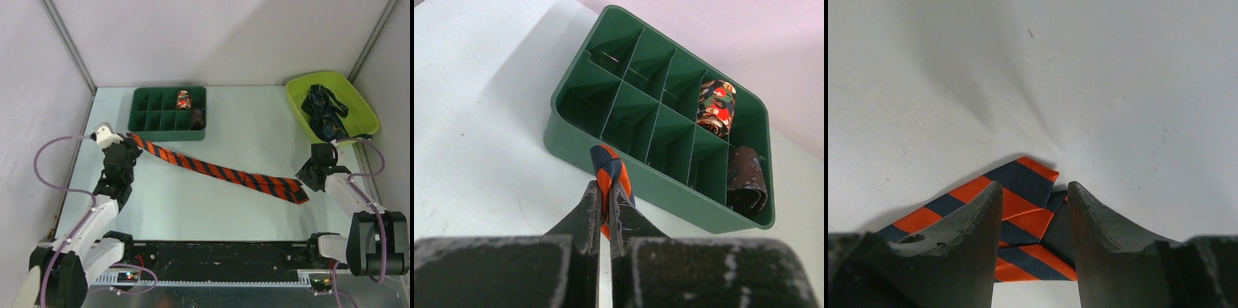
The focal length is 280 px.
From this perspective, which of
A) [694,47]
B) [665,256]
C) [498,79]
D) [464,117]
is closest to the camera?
[665,256]

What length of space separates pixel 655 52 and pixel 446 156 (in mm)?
325

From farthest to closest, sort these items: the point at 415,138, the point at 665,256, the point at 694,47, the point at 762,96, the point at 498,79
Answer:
1. the point at 762,96
2. the point at 694,47
3. the point at 498,79
4. the point at 415,138
5. the point at 665,256

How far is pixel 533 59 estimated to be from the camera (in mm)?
395

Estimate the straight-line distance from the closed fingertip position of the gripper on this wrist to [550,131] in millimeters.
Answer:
176

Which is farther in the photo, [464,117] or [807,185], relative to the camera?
[807,185]

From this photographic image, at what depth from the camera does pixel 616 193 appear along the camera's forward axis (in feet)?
0.40

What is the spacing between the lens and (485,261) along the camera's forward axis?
0.03 metres

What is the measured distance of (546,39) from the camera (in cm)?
42.4

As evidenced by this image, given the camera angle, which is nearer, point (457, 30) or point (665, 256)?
point (665, 256)

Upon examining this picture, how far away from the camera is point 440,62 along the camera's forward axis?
32.8 centimetres

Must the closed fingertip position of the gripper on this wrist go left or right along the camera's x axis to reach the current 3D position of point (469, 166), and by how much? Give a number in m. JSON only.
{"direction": "left", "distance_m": 0.155}

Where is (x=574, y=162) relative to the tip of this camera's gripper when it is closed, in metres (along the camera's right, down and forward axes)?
(-0.048, -0.007, 0.190)

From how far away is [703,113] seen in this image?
39.0 centimetres

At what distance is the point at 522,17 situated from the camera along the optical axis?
419 mm

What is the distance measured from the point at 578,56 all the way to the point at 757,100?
0.31 metres

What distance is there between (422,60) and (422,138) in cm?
10.5

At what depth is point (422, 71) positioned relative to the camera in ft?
1.03

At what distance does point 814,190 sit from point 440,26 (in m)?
0.71

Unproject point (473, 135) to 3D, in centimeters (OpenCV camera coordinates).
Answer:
(-16.6, -2.2, 30.8)

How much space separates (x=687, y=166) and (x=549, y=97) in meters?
0.21

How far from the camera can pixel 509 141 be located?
32.4 cm

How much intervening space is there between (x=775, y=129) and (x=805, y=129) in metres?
0.06

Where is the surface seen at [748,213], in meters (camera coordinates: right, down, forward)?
(0.172, 0.079, 0.369)

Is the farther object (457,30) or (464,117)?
(457,30)

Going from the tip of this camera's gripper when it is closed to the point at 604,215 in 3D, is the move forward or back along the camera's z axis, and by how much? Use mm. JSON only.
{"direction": "back", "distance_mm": 53}

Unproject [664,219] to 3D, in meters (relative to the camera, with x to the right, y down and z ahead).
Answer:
(0.062, 0.089, 0.375)
